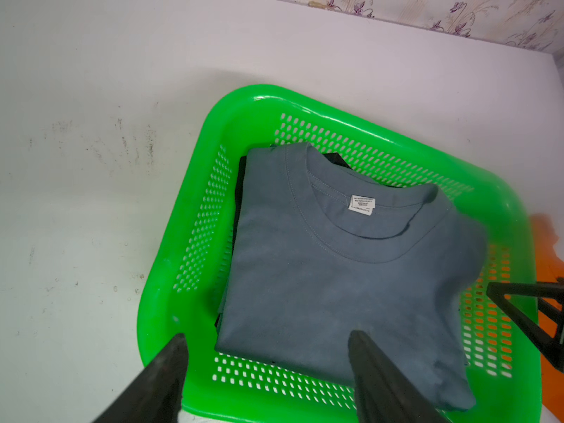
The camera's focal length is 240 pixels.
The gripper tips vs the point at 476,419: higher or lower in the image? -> higher
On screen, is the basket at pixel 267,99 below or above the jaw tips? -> above
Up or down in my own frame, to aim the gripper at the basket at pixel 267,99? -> up
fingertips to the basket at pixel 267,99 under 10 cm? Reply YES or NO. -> NO
